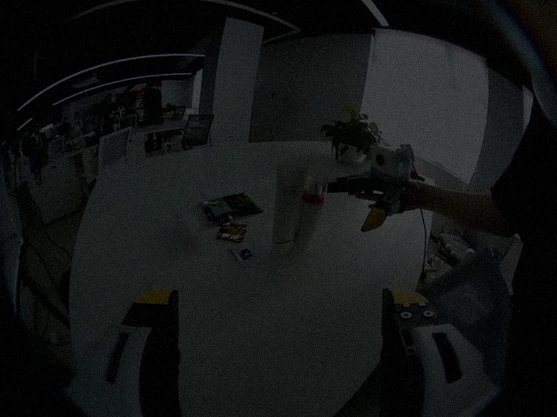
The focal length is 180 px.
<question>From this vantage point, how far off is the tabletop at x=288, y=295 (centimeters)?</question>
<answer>28.8 centimeters, roughly.</answer>
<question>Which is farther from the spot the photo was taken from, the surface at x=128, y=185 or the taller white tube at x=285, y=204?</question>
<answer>The surface at x=128, y=185 is further.</answer>
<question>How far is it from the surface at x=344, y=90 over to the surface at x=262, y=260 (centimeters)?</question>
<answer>~278.8 centimeters</answer>
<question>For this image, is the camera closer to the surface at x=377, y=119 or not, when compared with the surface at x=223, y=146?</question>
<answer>no</answer>
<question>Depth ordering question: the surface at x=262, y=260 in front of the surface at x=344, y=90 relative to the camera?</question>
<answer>yes</answer>
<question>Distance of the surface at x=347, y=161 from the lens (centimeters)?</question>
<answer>The camera is 102.8 centimeters from the surface at x=347, y=161.</answer>
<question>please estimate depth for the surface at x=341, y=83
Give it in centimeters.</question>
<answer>It's 217.6 centimeters away.</answer>
